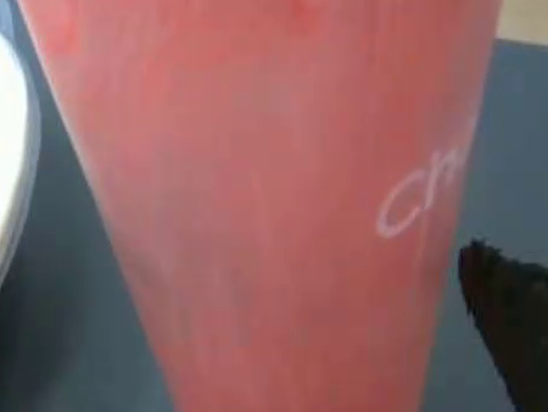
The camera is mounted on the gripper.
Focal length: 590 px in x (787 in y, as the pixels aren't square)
Query: How far apart are point column 530, row 323 and point column 227, row 310 in real space, point to point? Roughly is fine.
Result: 5 centimetres
Query: How far apart are point column 38, row 177 and point column 168, row 280 in real space, point to point? Roughly is fine.
Result: 25 centimetres
Query: How far apart are point column 347, row 248 and point column 48, row 156 in real space, point to point? Roughly is fine.
Result: 28 centimetres
Query: I need to know: is point column 48, row 156 nearer the camera than point column 227, row 310 is? Write 1 for yes and 0 for no.
Result: 0
